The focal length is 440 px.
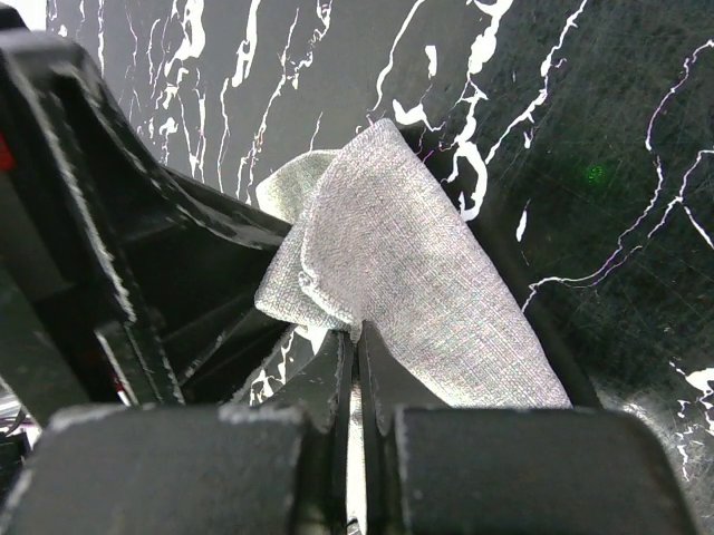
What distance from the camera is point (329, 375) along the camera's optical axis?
0.09m

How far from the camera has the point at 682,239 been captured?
0.394 ft

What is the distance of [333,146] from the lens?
0.643 feet

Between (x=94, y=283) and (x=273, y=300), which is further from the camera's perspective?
(x=273, y=300)

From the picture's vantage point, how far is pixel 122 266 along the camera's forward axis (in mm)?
85

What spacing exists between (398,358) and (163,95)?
0.794 ft

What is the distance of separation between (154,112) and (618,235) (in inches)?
11.33

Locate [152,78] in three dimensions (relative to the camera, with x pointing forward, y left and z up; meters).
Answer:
(0.286, 0.138, 0.128)

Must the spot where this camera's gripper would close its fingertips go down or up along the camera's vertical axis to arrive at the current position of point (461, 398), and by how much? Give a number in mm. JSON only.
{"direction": "down", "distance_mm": 22}

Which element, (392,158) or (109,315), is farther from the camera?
(392,158)

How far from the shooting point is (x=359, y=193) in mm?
146

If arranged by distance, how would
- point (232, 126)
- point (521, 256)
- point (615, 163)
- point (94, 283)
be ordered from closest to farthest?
1. point (94, 283)
2. point (615, 163)
3. point (521, 256)
4. point (232, 126)

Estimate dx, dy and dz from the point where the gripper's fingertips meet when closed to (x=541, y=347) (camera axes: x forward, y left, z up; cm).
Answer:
(0.1, -6.4, -0.6)

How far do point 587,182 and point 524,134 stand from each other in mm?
25

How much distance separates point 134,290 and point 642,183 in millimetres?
135

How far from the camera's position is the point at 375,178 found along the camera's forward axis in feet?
0.49

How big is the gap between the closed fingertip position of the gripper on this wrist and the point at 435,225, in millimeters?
45

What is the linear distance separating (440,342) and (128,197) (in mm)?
101

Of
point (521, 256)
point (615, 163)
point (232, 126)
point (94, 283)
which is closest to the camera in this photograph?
point (94, 283)

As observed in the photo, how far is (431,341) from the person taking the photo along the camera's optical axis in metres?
0.15

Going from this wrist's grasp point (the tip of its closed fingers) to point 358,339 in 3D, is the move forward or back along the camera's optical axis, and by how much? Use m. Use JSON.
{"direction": "back", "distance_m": 0.025}

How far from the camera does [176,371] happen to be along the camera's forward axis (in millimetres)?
112

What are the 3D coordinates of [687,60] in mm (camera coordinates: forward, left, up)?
(113, -86, 56)

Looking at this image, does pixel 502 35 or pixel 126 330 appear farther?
pixel 502 35

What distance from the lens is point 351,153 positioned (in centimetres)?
14.6

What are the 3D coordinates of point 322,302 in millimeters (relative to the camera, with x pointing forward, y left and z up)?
(127, 11, -9)

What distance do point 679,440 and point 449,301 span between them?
0.08 m
